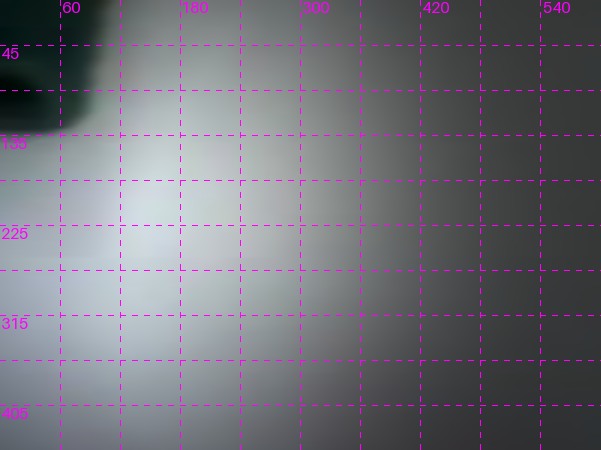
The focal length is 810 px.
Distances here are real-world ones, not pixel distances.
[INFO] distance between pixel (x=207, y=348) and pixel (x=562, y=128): 9.5 centimeters
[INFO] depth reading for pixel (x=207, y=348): 19.4 centimeters
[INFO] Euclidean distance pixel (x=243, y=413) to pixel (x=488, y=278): 6.6 centimeters
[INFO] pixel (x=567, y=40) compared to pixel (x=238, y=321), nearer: pixel (x=567, y=40)
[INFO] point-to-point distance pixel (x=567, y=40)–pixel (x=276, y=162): 6.6 centimeters
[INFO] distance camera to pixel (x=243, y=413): 19.7 centimeters
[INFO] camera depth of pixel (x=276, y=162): 17.8 centimeters
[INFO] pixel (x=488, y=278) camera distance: 18.0 centimeters
